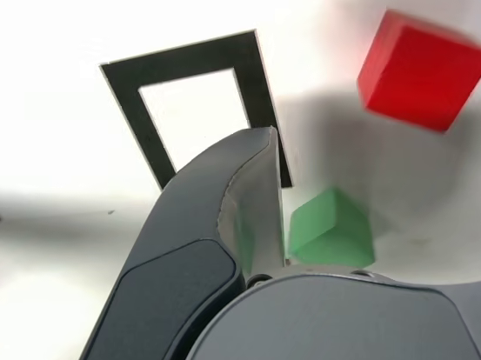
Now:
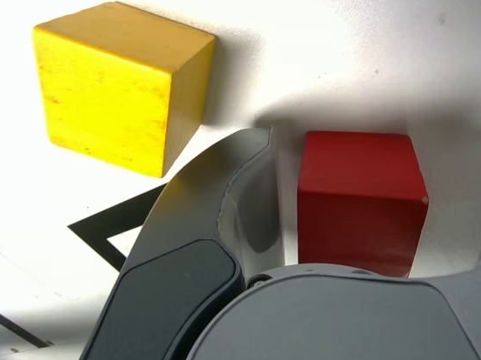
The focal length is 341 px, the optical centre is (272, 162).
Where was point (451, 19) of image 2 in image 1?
out of view
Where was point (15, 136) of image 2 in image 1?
out of view
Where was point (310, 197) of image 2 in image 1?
[416, 34]
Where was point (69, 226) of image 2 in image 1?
[103, 66]
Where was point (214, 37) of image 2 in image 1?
out of view
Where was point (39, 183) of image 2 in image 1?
[95, 3]
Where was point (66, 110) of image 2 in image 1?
out of view
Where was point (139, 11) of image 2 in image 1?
out of view
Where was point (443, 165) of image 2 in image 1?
hidden
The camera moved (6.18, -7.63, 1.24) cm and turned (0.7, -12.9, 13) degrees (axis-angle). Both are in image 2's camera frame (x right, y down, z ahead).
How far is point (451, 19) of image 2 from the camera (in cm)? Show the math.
In image 1: out of view, so can't triangulate
Estimated depth ≈ 10.7 cm
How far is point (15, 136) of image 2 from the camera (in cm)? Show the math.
In image 1: out of view, so can't triangulate
Estimated depth ≈ 17.1 cm
